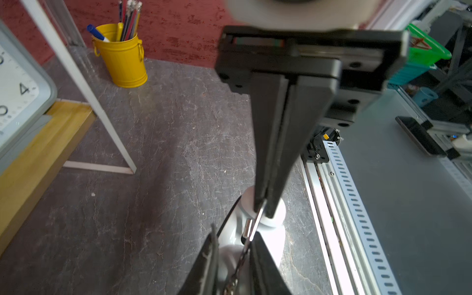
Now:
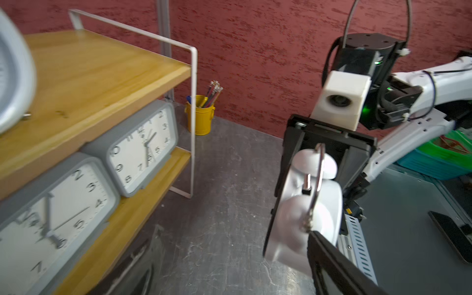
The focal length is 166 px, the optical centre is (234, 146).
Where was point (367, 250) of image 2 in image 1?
[348, 171]
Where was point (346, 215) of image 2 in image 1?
[324, 141]
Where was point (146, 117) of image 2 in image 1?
out of view
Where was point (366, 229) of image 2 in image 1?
[345, 151]
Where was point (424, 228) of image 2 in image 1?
[393, 134]
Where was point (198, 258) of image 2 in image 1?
[160, 245]
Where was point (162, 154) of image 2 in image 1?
[23, 116]
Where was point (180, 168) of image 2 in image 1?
[75, 132]
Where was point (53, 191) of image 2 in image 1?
out of view
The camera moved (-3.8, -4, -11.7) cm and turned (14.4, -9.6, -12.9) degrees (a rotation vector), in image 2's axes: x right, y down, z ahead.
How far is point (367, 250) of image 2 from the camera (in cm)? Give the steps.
Match in image 1: (348, 171)
Lens distortion: small, but non-square pixels can throw off triangulation
Depth ≈ 45.0 cm
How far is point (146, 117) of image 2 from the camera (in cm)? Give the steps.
Match in image 1: out of view, so can't triangulate
Depth ≈ 25.8 cm
